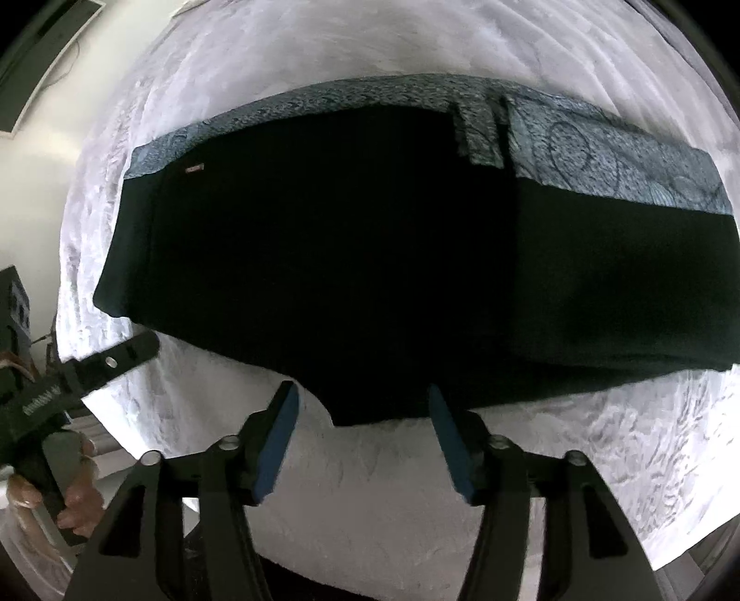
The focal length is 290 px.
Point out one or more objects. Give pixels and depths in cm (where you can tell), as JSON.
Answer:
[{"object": "bedspread", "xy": [601, 453]}, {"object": "pants", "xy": [393, 259], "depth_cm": 15.0}, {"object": "framed dark panel", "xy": [42, 60]}]

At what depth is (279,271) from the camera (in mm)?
169

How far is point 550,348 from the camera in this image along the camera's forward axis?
0.129 meters

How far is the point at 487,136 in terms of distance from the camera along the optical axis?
126 mm

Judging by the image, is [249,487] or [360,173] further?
[360,173]

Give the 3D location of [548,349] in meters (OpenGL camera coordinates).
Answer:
(0.099, -0.019, -0.130)

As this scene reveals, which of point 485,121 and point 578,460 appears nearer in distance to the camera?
point 578,460

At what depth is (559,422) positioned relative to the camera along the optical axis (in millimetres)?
132

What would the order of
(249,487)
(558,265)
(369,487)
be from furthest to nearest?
(369,487) → (558,265) → (249,487)

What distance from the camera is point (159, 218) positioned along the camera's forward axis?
0.203 meters

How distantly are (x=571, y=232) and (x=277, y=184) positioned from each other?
179mm

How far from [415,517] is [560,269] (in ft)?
0.602

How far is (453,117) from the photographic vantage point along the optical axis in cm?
13.2

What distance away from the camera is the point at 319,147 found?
0.157 metres

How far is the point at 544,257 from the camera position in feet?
0.415

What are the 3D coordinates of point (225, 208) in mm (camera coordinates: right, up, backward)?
(-101, 76, -179)

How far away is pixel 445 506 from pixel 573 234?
0.611ft

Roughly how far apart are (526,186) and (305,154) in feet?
0.439
